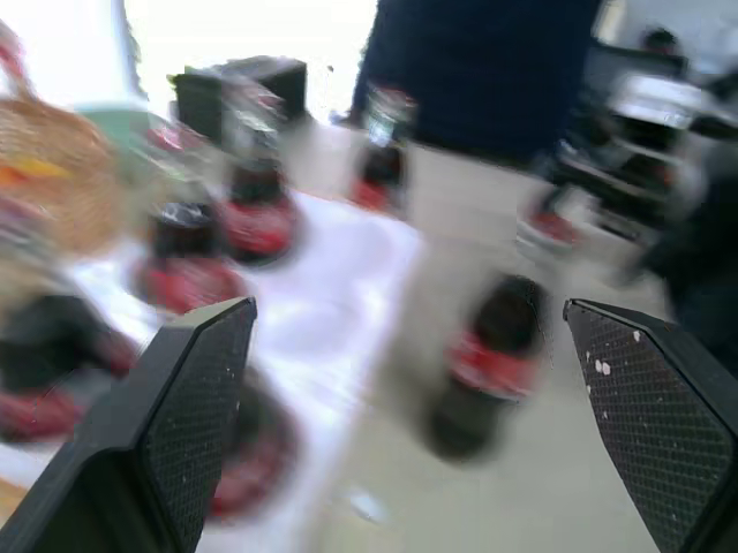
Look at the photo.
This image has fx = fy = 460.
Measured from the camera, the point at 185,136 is 22 cm away.
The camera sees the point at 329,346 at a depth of 24 cm.
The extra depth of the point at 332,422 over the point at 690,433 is 14 cm.
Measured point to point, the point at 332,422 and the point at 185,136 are 15 cm apart.
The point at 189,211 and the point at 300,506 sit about 14 cm from each other.
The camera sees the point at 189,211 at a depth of 22 cm.
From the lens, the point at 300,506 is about 18 cm away.
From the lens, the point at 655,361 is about 7 cm away.
